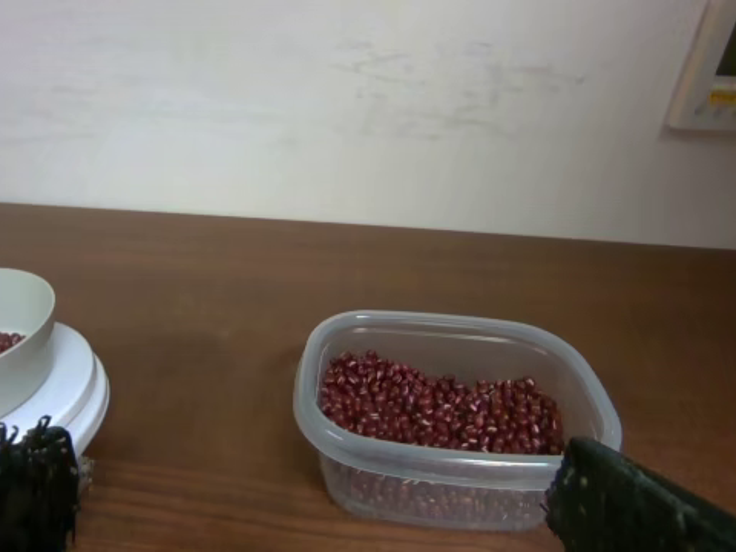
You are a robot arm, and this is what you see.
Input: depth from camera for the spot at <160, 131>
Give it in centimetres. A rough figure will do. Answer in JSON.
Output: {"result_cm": 57}
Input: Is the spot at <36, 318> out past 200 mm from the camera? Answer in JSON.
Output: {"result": true}
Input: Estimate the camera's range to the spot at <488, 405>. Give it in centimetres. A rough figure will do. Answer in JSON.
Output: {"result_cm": 30}
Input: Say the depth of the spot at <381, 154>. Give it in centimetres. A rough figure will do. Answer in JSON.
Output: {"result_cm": 59}
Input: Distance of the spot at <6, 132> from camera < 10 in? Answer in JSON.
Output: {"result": false}
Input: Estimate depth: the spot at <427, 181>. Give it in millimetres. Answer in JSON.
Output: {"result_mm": 601}
